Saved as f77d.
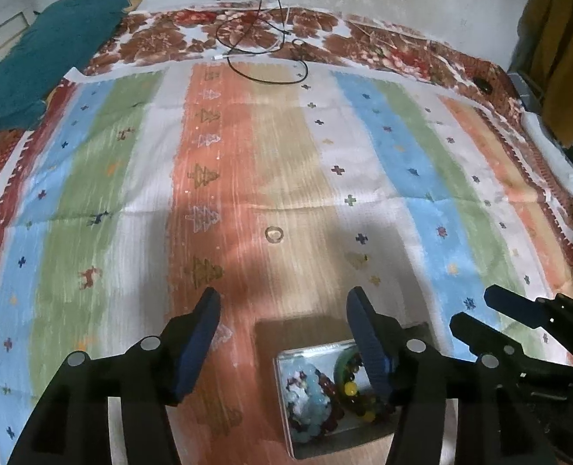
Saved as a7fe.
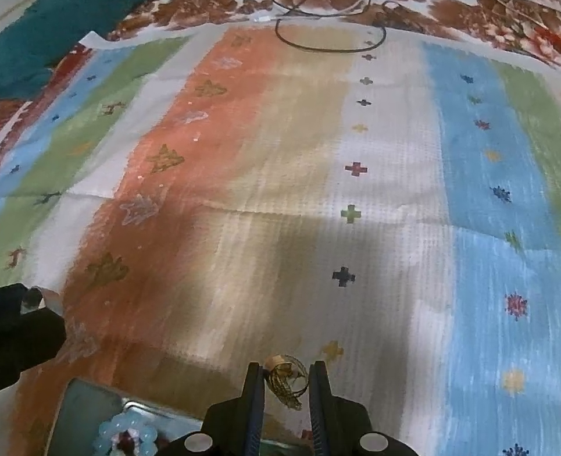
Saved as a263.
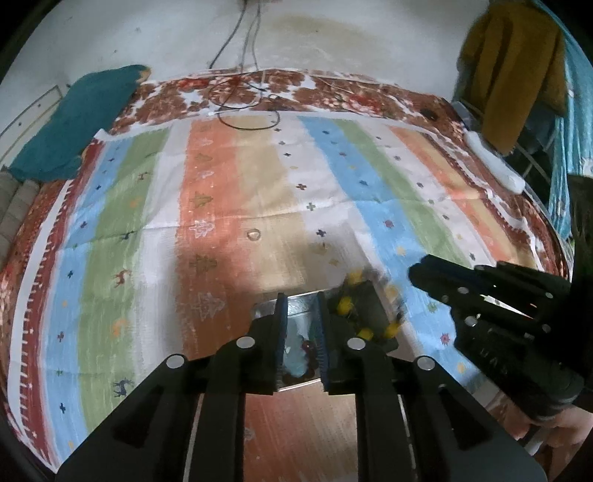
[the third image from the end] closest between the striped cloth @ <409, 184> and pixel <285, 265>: pixel <285, 265>
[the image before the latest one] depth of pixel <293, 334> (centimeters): 23.1
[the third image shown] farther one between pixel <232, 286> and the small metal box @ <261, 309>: pixel <232, 286>
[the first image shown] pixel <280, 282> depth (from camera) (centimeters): 27.8
